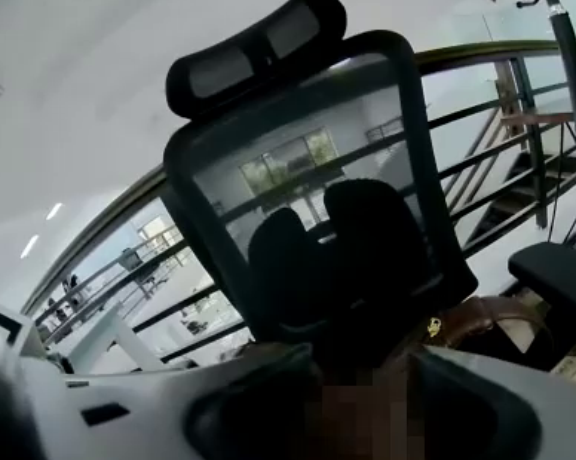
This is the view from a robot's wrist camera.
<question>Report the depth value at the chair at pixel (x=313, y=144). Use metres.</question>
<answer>approximately 0.37 m</answer>
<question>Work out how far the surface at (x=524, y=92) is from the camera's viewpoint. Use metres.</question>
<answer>approximately 0.49 m</answer>
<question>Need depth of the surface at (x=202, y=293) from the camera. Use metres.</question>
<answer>approximately 0.79 m</answer>
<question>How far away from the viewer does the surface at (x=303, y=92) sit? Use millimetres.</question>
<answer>approximately 366 mm</answer>
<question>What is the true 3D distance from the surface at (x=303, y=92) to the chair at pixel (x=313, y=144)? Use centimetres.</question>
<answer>approximately 10 cm</answer>
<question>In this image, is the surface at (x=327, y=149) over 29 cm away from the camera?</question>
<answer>yep</answer>
